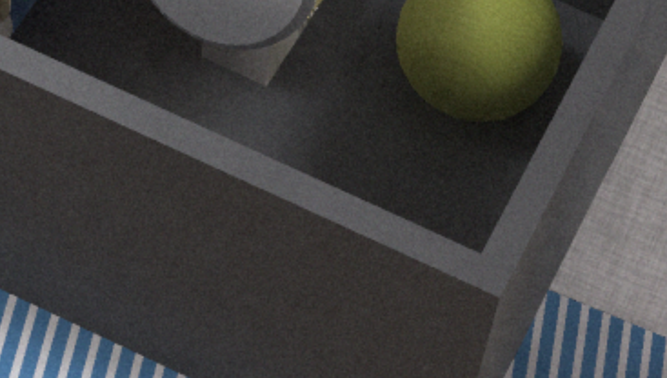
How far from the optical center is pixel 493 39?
962 mm

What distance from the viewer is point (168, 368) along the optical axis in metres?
0.949

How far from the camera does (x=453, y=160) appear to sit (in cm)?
100.7

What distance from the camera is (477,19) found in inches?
37.90

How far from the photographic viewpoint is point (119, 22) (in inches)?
40.63

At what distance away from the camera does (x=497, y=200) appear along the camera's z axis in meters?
0.998
